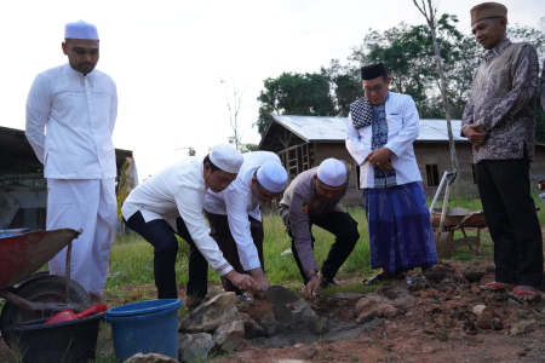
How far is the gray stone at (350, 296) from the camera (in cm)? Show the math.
Endpoints: (332, 295), (363, 296)
Physical size ≈ 26.0 cm
Size in pixels = √((363 - 332)² + (296 - 295)²) = 31 px
Focal length ≈ 490 px
Distance from the camera = focal length · physical size / size in pixels = 490 · 26.0 / 31 = 411.0 cm
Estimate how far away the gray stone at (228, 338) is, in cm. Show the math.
Endpoints: (212, 335), (243, 335)
Physical size ≈ 19.5 cm
Size in pixels = 243 - 212 = 31 px
Distance from the camera = focal length · physical size / size in pixels = 490 · 19.5 / 31 = 308.2 cm
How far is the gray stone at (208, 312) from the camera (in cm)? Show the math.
Endpoints: (179, 330), (236, 301)
Physical size ≈ 43.2 cm
Size in pixels = √((236 - 179)² + (330 - 301)²) = 64 px
Distance from the camera = focal length · physical size / size in pixels = 490 · 43.2 / 64 = 330.8 cm
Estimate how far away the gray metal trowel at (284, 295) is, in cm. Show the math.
Endpoints: (264, 296), (298, 296)
Physical size ≈ 25.2 cm
Size in pixels = 298 - 264 = 34 px
Distance from the camera = focal length · physical size / size in pixels = 490 · 25.2 / 34 = 363.2 cm
